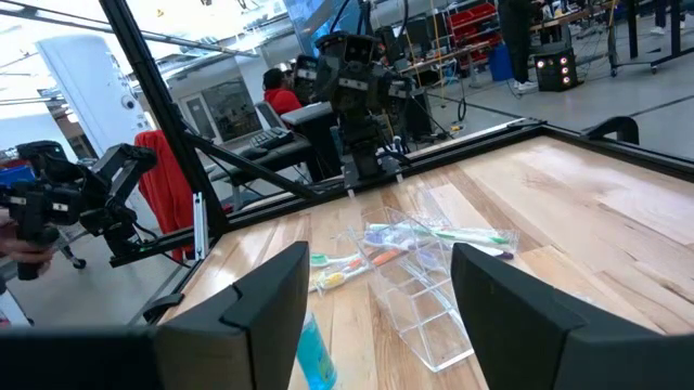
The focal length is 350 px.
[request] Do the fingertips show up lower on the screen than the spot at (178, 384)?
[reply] no
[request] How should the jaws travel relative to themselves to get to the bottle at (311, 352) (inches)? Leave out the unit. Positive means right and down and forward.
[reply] [-1.6, 6.5, 5.1]
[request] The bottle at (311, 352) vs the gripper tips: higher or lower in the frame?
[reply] lower
